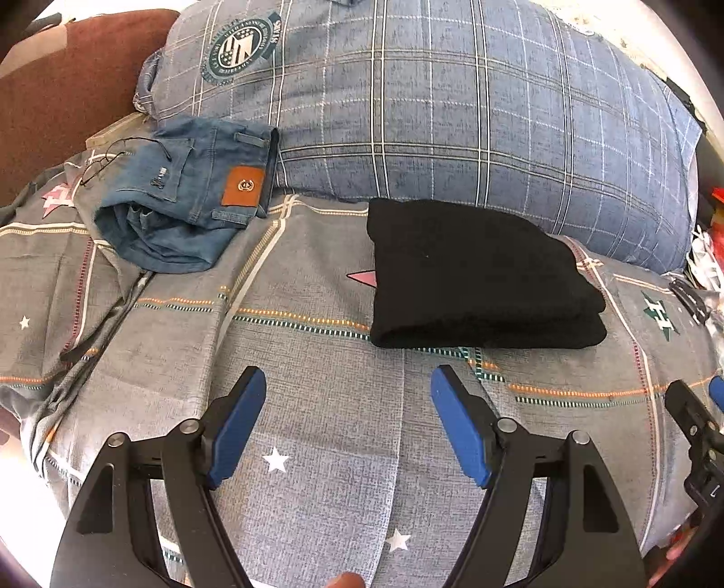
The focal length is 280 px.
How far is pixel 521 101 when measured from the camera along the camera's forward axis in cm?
28.7

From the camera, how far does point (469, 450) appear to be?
0.070 m

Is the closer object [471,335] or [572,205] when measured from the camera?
[471,335]

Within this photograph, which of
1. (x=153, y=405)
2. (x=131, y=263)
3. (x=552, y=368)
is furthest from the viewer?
(x=131, y=263)

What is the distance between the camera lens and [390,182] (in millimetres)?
389

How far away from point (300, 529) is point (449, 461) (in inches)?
3.80

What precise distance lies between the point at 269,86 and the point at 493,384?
492mm

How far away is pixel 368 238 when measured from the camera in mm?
302

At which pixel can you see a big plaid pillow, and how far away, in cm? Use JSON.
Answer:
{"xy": [453, 113], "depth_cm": 32.2}

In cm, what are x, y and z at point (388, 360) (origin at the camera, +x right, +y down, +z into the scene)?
(2.6, 4.5, 19.1)

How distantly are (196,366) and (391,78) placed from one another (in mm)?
433

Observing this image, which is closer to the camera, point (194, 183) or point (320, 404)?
point (320, 404)

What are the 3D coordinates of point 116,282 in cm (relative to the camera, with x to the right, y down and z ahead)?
(-26.9, -1.6, 23.4)

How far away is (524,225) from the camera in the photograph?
235 millimetres

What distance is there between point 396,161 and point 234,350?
13.14 inches

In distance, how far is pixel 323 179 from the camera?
39.9 cm

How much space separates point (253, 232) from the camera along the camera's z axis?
312 mm

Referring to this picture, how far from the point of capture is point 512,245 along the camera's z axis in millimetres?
208
